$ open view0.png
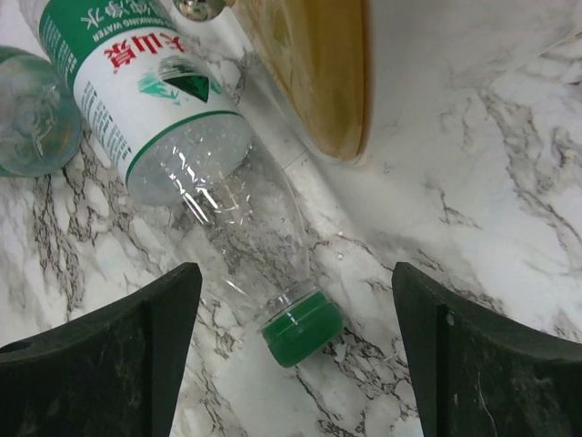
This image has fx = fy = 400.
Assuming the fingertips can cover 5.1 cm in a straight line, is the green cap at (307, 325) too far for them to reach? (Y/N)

N

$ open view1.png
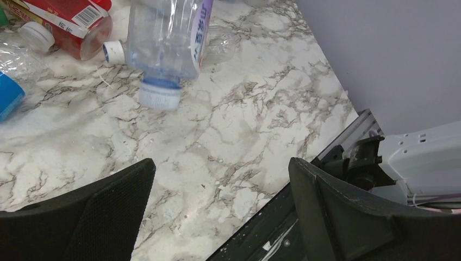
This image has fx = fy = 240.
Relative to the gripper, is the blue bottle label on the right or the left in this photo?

left

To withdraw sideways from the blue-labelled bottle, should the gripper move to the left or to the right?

right

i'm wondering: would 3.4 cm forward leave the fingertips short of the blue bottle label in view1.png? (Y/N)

Y

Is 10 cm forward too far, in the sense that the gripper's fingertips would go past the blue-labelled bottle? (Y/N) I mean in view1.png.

Y

